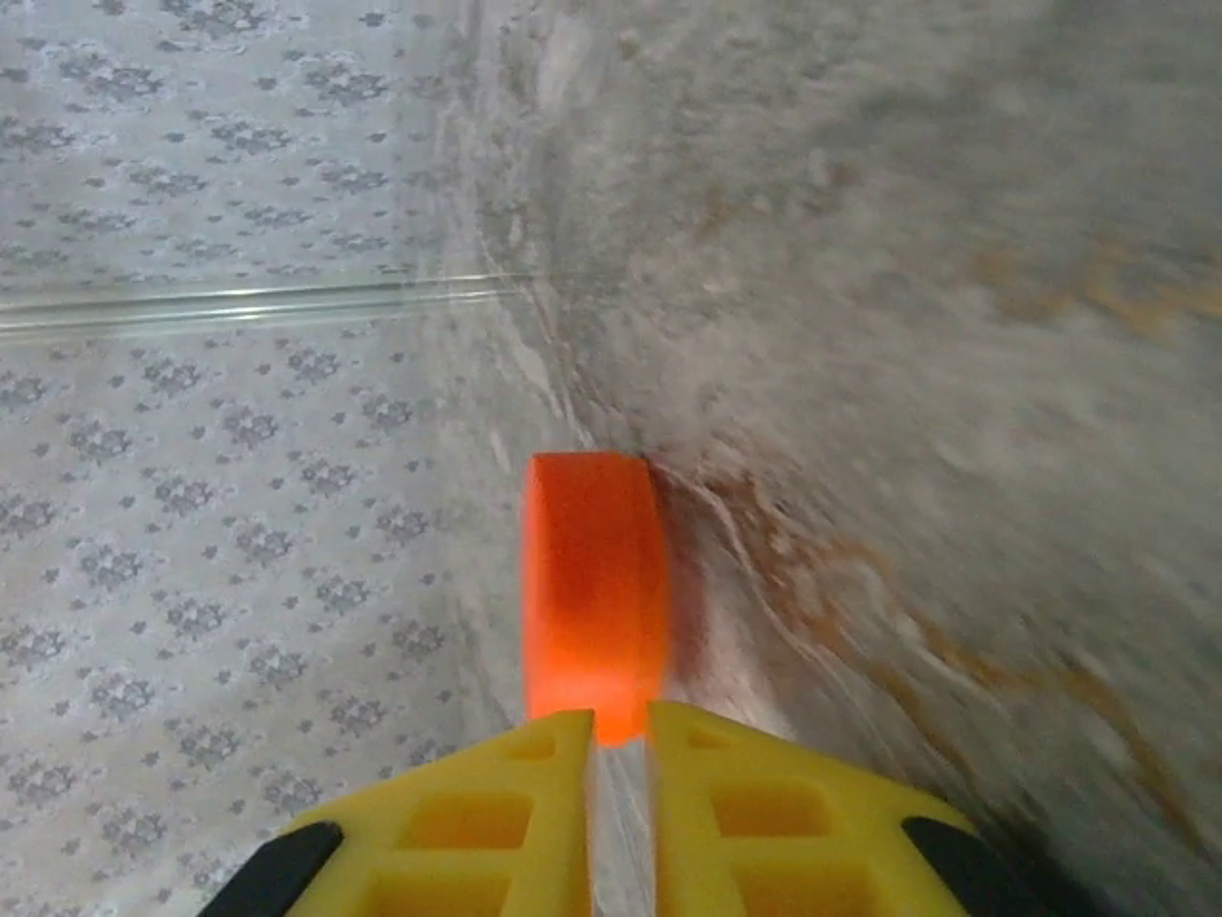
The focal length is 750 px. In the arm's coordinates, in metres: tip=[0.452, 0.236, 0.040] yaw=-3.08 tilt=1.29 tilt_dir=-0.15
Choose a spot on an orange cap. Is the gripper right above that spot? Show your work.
Orange cap: at (594, 589)
Where the gripper would land: (771, 711)
Offset right in the image ~ -0.023 m
Offset up in the image ~ 0.010 m
Image right, in the arm's axes = (cos(yaw), sin(yaw)) = (cos(-3.08), sin(-3.08)) = (-0.998, -0.062)
Image up, in the arm's axes = (-sin(yaw), cos(yaw)) = (0.062, -0.998)
Move = offset right * image right + offset up * image up = -0.023 * (-0.998, -0.062) + 0.010 * (0.062, -0.998) = (0.024, -0.009) m
Goal = tip + move = (0.452, 0.236) + (0.024, -0.009) = (0.476, 0.227) m
Length of the move = sqrt(0.024**2 + (-0.009)**2) = 0.026 m
Lined up (within 0.02 m)? 0.026 >= 0.02, so no
